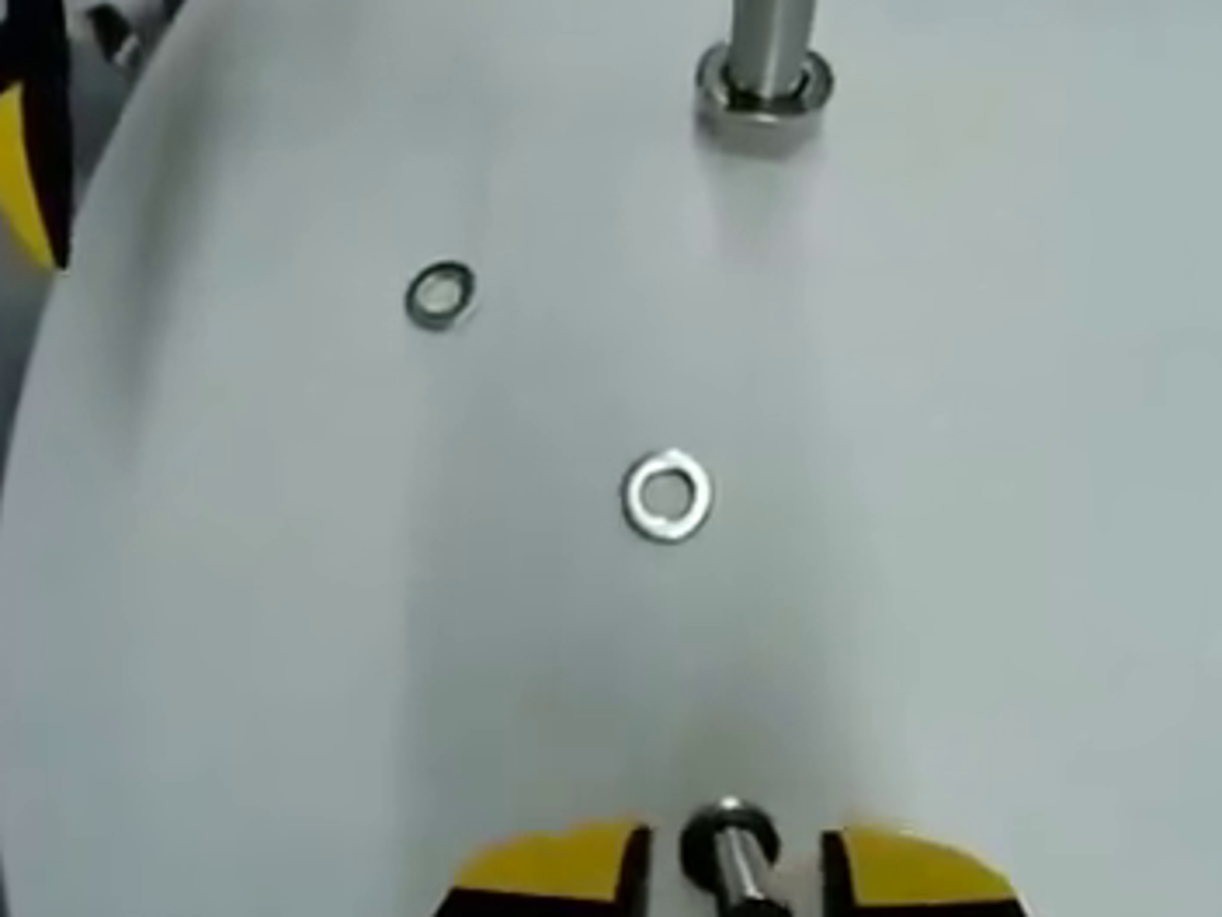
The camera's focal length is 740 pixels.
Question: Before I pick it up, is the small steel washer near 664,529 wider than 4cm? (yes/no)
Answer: no

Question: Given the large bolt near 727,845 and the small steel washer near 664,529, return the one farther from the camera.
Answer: small steel washer

